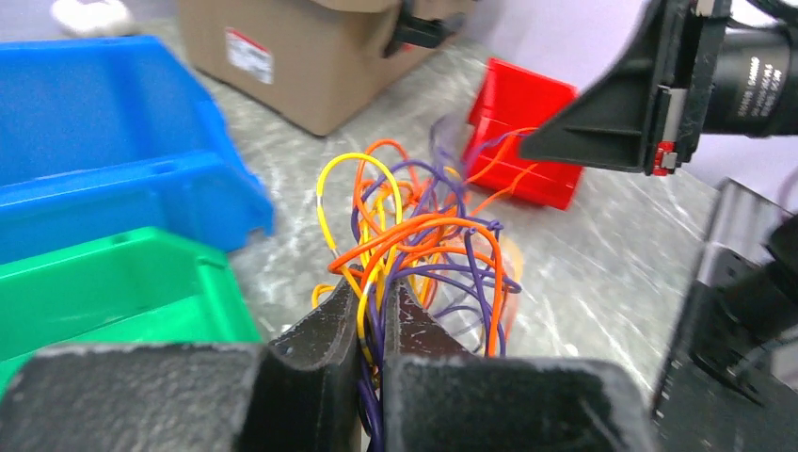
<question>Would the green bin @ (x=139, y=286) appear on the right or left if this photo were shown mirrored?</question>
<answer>right</answer>
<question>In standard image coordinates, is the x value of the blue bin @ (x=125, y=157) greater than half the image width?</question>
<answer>no</answer>
